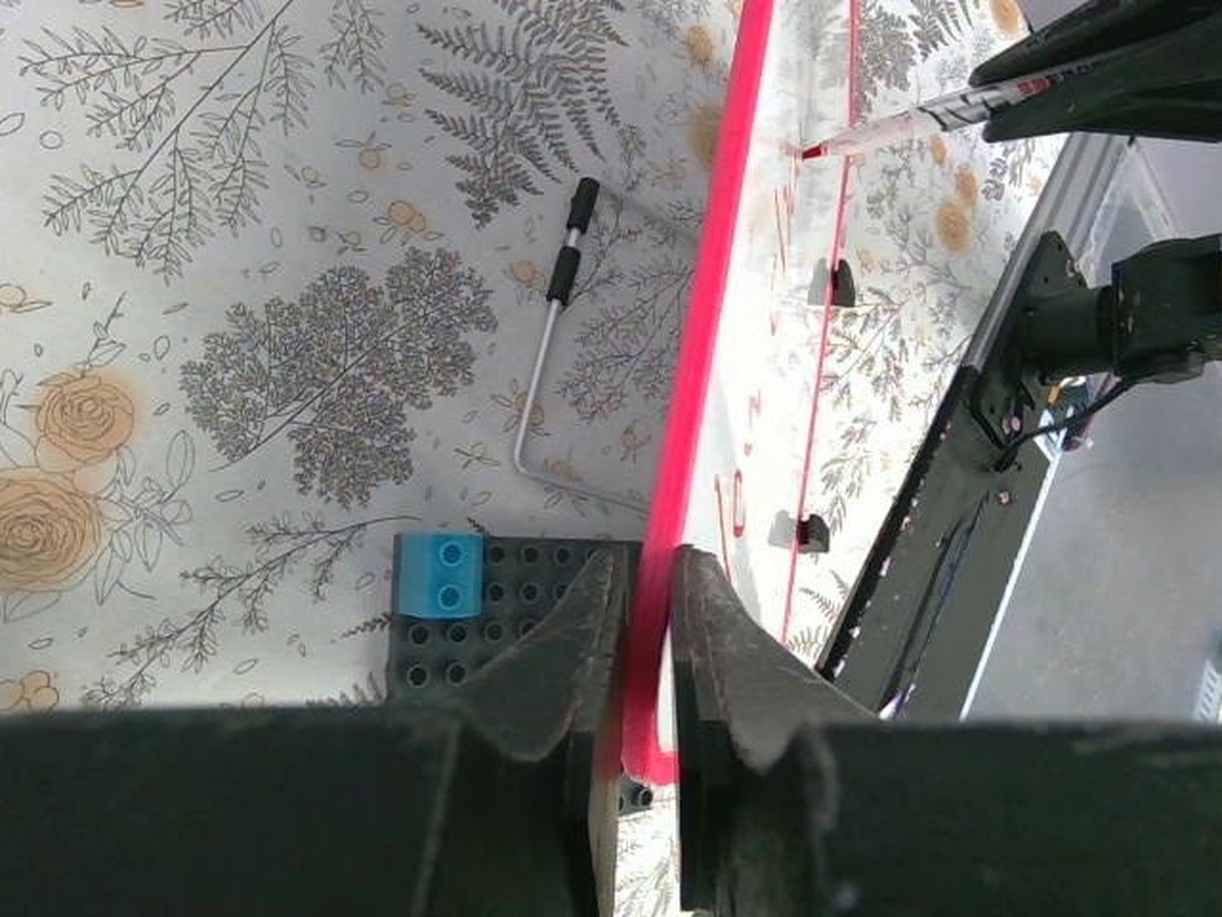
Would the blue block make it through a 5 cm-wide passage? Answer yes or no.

yes

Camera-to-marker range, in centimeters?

25.1 cm

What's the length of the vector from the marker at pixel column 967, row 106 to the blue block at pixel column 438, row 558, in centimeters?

24.2 cm

